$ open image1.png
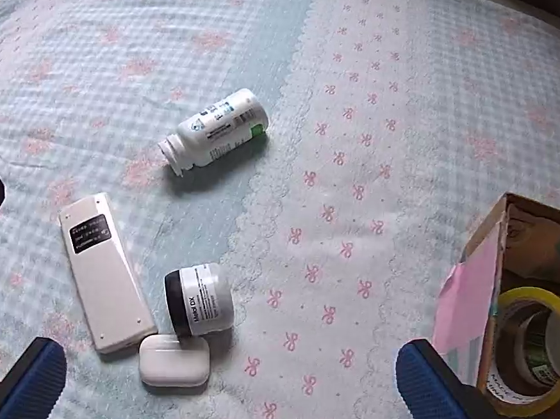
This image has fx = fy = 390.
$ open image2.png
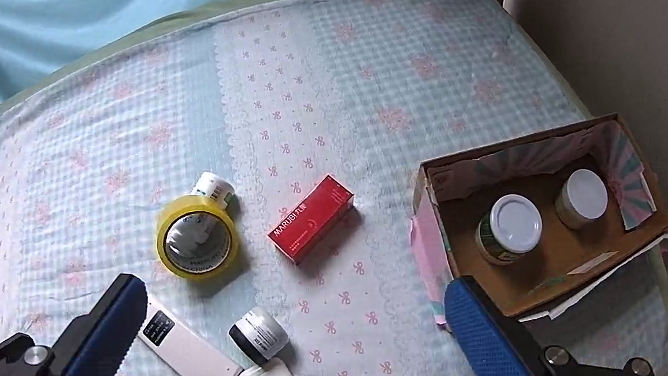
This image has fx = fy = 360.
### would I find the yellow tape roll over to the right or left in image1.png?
right

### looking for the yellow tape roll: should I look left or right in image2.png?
left

